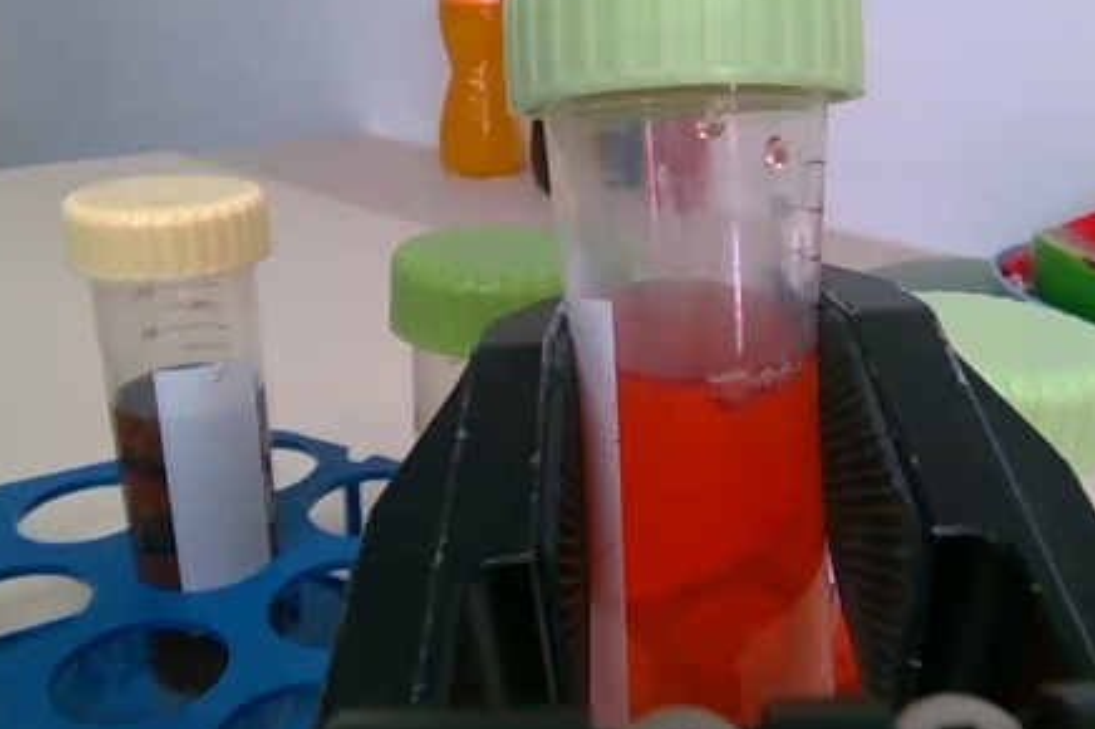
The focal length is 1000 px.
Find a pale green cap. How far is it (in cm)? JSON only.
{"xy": [724, 13], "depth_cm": 7.6}
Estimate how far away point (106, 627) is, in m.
0.171
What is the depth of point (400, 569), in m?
0.065
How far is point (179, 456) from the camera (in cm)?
17.5
